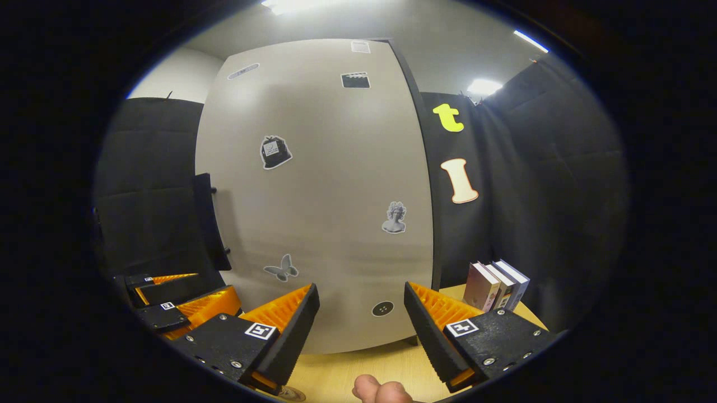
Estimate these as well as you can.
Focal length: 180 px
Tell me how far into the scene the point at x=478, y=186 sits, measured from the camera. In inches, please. Close to 35.9 in.
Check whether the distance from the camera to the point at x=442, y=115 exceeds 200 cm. no
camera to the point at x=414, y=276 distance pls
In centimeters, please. It's roughly 27.3 cm from the lens.
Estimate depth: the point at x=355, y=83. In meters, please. Estimated at 0.227 m.
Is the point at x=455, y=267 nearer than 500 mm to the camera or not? no
